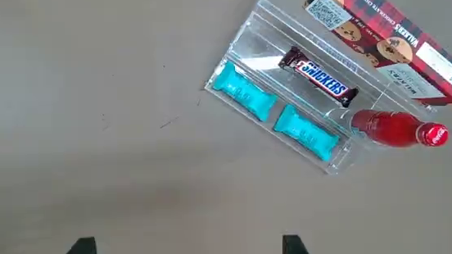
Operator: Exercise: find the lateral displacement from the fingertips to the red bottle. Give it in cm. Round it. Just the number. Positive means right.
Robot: 27
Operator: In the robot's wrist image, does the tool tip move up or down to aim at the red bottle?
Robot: up
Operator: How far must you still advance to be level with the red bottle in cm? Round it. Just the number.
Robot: 29
